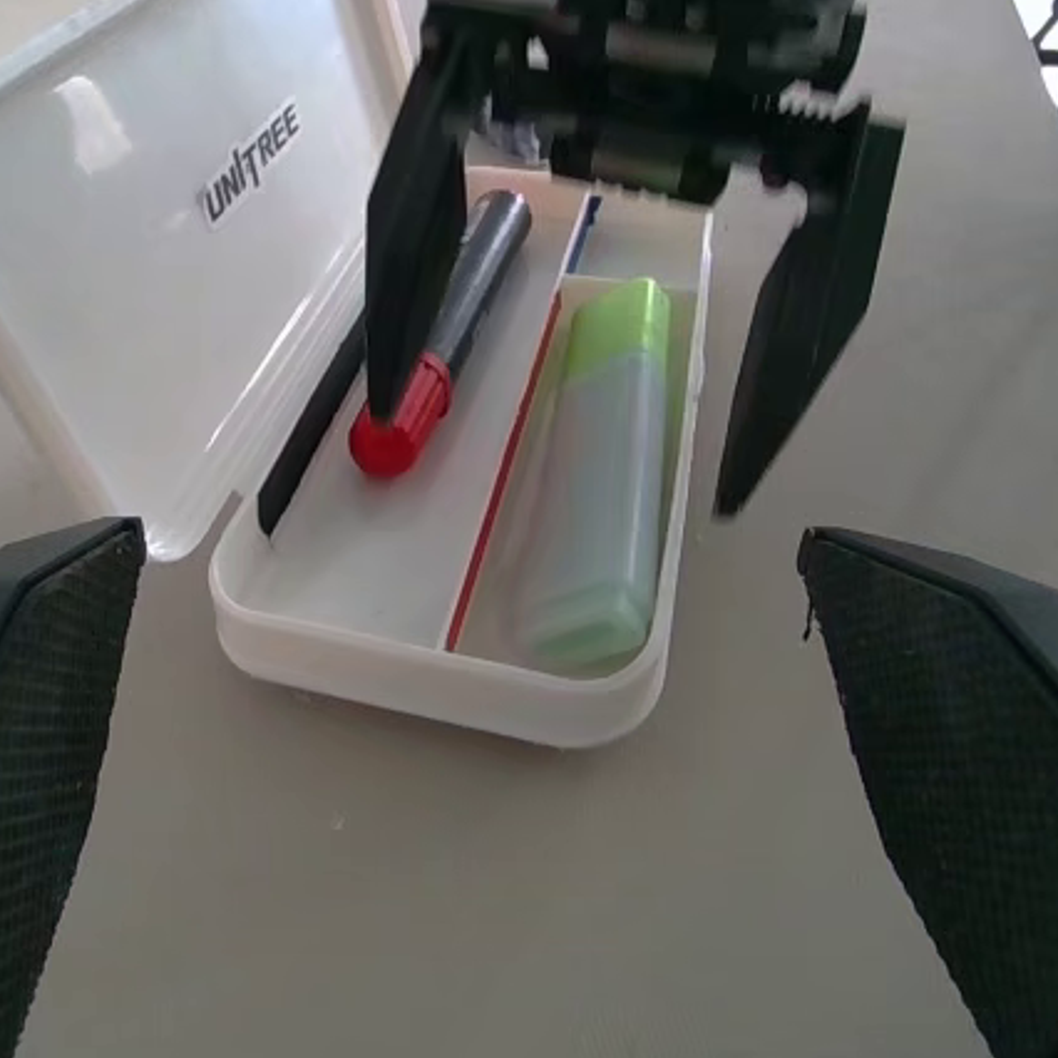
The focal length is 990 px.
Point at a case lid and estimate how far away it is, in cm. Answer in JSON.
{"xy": [147, 353], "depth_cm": 18.3}
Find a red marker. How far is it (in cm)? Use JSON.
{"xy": [386, 448], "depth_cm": 21.7}
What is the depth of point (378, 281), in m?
0.194
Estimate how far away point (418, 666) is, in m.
0.165
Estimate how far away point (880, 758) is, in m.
0.087
